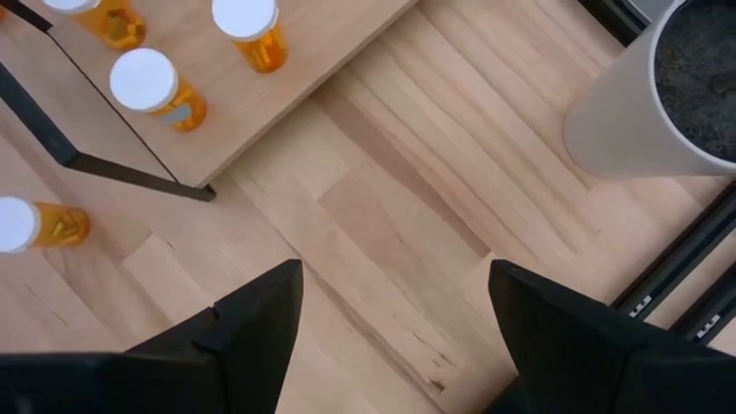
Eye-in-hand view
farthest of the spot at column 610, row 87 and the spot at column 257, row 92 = the spot at column 257, row 92
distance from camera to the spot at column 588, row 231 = 36.9 cm
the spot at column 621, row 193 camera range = 37.2 cm
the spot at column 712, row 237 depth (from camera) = 35.0 cm
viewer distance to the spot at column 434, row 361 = 35.7 cm
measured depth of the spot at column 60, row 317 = 35.6 cm
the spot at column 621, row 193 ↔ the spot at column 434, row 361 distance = 25.0 cm
